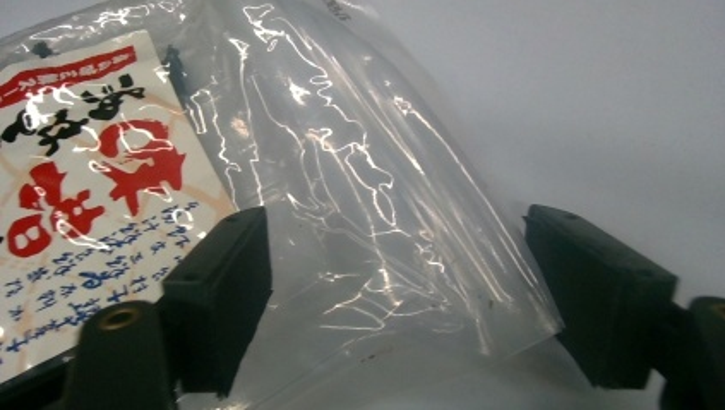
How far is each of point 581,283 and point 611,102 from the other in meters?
0.083

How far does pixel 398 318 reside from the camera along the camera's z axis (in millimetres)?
82

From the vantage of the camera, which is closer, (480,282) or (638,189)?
(480,282)

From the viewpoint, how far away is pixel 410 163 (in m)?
0.092

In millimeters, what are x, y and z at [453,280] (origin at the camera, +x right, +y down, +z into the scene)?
(20, 17, 83)

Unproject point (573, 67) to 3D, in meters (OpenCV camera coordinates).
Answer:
(0.074, -0.048, 0.130)

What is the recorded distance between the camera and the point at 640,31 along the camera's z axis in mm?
132

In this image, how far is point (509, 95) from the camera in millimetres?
129

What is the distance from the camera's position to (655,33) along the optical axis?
0.429 ft

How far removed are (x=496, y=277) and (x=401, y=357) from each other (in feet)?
0.110

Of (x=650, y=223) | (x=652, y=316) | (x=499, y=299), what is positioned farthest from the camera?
(x=650, y=223)

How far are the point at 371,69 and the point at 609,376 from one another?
8.8cm

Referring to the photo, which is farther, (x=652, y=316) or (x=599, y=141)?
(x=599, y=141)

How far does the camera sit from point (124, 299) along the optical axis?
9.2 centimetres

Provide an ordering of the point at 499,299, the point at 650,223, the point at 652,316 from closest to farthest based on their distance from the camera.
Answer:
the point at 652,316, the point at 499,299, the point at 650,223

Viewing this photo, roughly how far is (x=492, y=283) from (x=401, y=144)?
3.9 centimetres

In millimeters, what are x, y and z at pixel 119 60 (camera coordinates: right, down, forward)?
(-84, -50, 127)

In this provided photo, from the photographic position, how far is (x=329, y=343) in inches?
3.23

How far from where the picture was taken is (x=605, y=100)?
0.404ft

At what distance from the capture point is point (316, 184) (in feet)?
0.303

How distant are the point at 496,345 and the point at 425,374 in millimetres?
20
